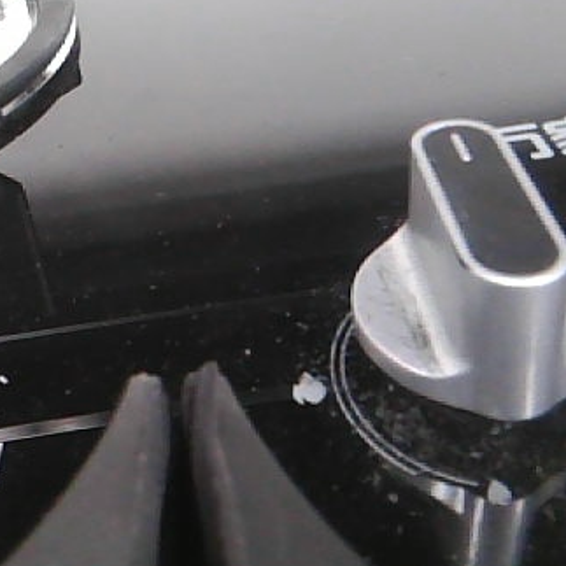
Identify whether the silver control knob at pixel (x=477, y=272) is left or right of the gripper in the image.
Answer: Right.
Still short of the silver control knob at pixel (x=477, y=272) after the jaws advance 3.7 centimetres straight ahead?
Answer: No.
